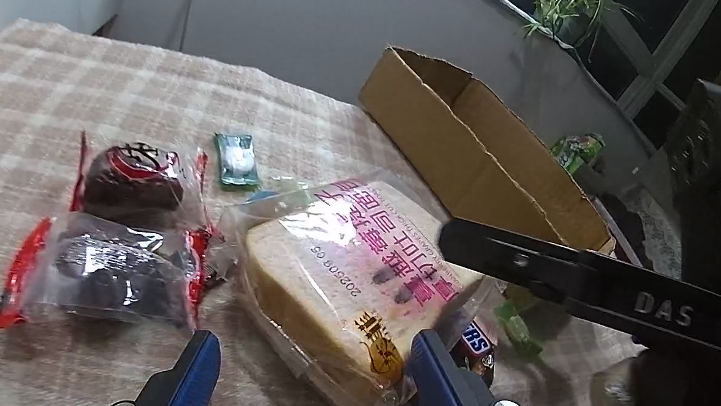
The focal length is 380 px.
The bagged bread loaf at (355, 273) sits 14cm from the camera.
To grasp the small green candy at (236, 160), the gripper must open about 2cm.
